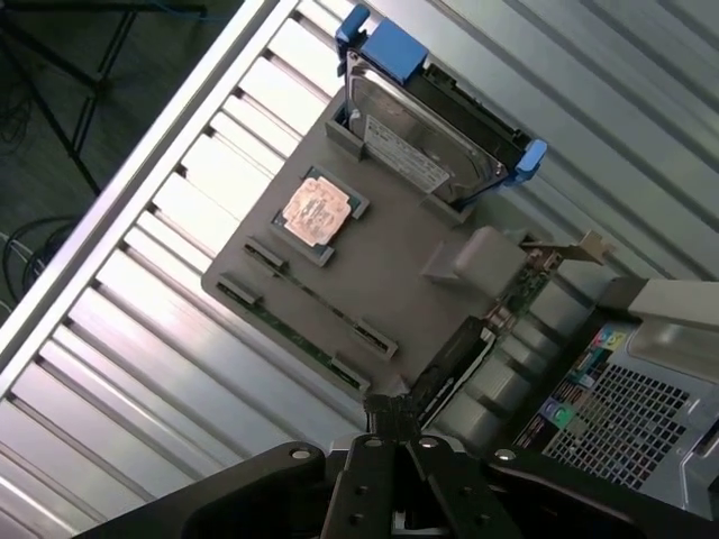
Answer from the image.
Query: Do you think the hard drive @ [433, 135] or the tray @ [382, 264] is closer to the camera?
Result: the hard drive
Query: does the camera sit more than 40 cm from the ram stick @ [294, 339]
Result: no
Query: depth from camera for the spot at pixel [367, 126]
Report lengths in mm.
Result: around 286 mm
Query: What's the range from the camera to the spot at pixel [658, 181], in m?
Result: around 0.373 m
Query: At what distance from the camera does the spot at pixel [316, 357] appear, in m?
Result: around 0.342 m
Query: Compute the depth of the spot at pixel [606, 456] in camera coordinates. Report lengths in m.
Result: around 0.267 m
